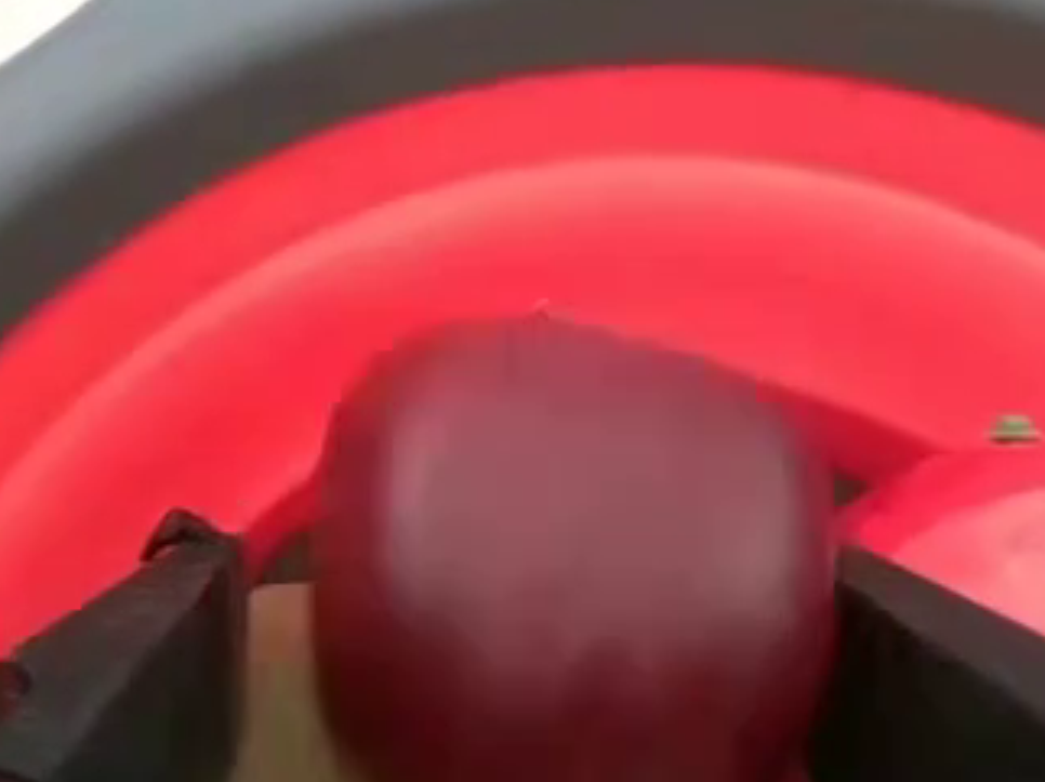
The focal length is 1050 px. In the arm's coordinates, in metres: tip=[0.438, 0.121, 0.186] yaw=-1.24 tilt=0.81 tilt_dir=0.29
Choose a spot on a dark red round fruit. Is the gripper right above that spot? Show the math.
Dark red round fruit: at (572, 588)
Where the gripper would land: (498, 557)
Offset right in the image ≈ 0.005 m
Offset up in the image ≈ -0.008 m
Image right, in the arm's axes = (cos(yaw), sin(yaw)) = (cos(-1.24), sin(-1.24)) = (0.325, -0.946)
Image up, in the arm's axes = (-sin(yaw), cos(yaw)) = (0.946, 0.325)
Move = offset right × image right + offset up × image up = 0.005 × (0.325, -0.946) + (-0.008) × (0.946, 0.325) = (-0.006, -0.007) m
New position = tip + move = (0.438, 0.121) + (-0.006, -0.007) = (0.432, 0.114) m
Distance to move = √((-0.006)² + (-0.007)²) = 0.009 m
Lined up (within 0.02 m)? 0.009 < 0.02, so yes
